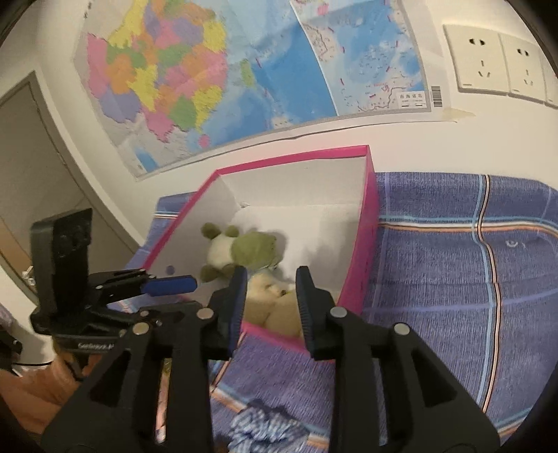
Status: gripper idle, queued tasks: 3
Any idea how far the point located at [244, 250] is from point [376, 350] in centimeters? Between the point located at [244, 250] and point [376, 350], the distance is 23.9cm.
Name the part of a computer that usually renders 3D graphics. The graphics card (GPU)
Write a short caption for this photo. Gripper reaching towards a box of soft toys
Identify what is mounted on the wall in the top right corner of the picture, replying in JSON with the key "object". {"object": "power sockets"}
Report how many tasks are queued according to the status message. There are 3 tasks queued.
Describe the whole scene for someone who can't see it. A black robotic gripper points towards an open white box with pink edges, which holds a few green and cream items that look like soft toys. The box sits on blue patterned fabric against a white wall. A colourful map hangs above it, with power sockets to the right.
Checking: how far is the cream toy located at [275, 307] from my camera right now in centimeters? Looking through the camera, the cream toy located at [275, 307] is about 21.7cm away.
